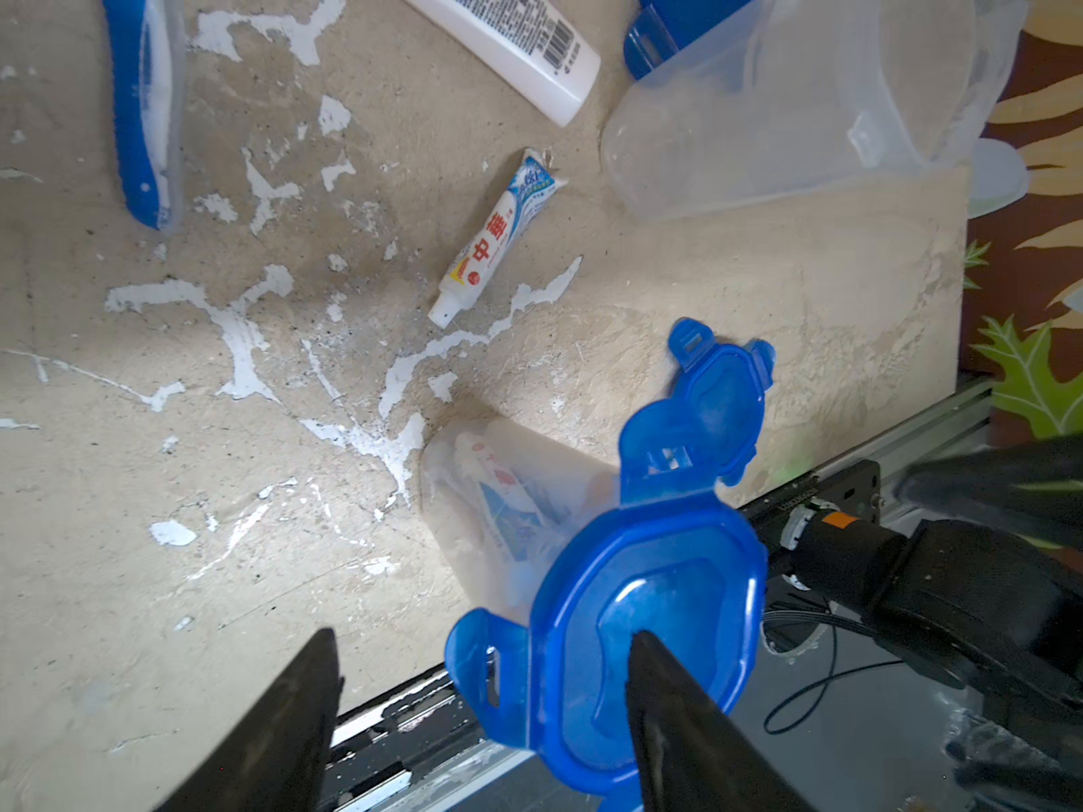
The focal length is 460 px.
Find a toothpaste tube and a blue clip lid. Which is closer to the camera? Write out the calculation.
Toothpaste tube: at (530, 190), depth ≈ 23.4 cm
Blue clip lid: at (665, 568), depth ≈ 12.4 cm
Compare the depths: 12.4 < 23.4
Answer: blue clip lid
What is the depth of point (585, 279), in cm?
27.0
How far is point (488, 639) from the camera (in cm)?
11.9
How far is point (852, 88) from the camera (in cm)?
14.2
